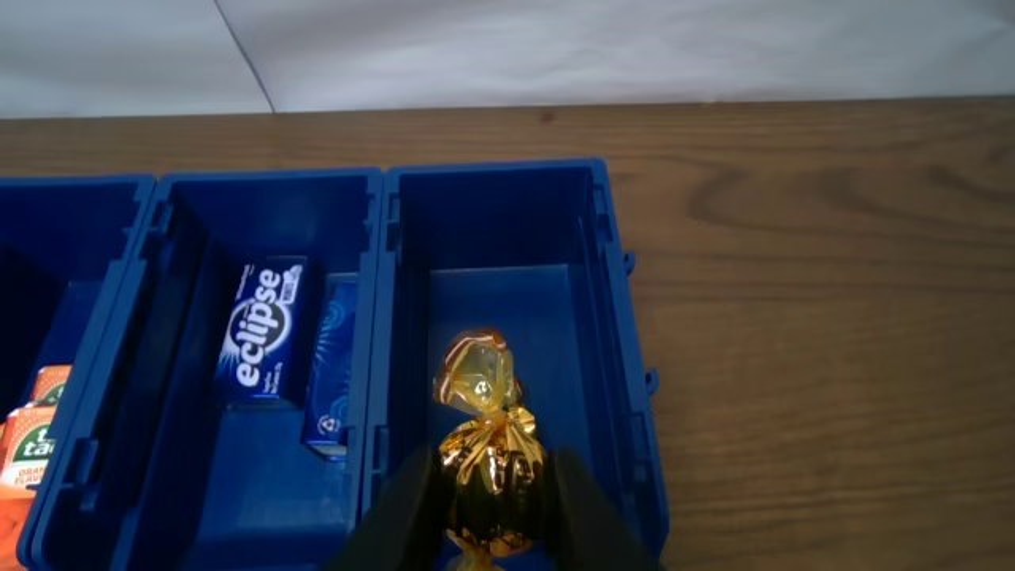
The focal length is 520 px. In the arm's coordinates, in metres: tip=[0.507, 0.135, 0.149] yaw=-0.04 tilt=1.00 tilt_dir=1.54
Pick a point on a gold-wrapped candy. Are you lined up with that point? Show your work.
Gold-wrapped candy: pixel (487, 436)
Where the gripper would land if it went straight down: (506, 449)
Gap right in the image ≈ -0.004 m
Gap up in the image ≈ 0.001 m
Image right, in the arm's axes = (cos(yaw), sin(yaw)) = (cos(-0.04), sin(-0.04)) = (0.999, -0.040)
Image up, in the arm's axes = (-sin(yaw), cos(yaw)) = (0.040, 0.999)
Move = gap right · image right + gap up · image up = -0.004 · (0.999, -0.040) + 0.001 · (0.040, 0.999) = (-0.004, 0.001) m
New position = tip + move = (0.507, 0.135) + (-0.004, 0.001) = (0.503, 0.136) m
Length of the move = √((-0.004)² + 0.001²) = 0.004 m
Lined up (within 0.02 m)? 0.004 < 0.02, so yes
